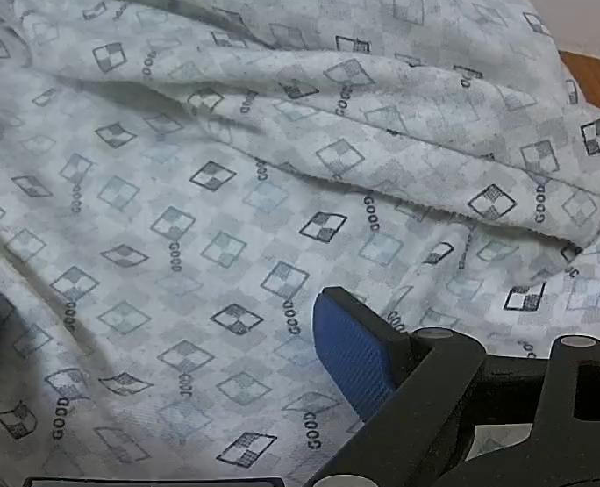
Which one is closer to the lens, the spot at (281, 362) or the spot at (180, 32), in this image?
The spot at (281, 362).
Please compute the straight-line distance between the spot at (180, 32) and the spot at (490, 310). Report lengths in millimetres. Roughly is fine. Say it as you would aloud.
Ninety-nine millimetres.
Distance between the spot at (316, 118) and the spot at (281, 362) please
Report lengths in millimetres. Roughly is fine. Say it as you would aloud.
Fifty-five millimetres.
Tell me the distance between the spot at (70, 129) and the spot at (593, 162). Report lengths in millimetres. Roughly is fine. Say it as you would aloud.
One hundred thirty-two millimetres.
What's farther from the viewpoint: the spot at (490, 310) or the spot at (70, 129)?
The spot at (70, 129).
camera to the spot at (593, 162) distance pls
Report lengths in millimetres. Roughly is fine. Say it as you would aloud.
One hundred forty-one millimetres.
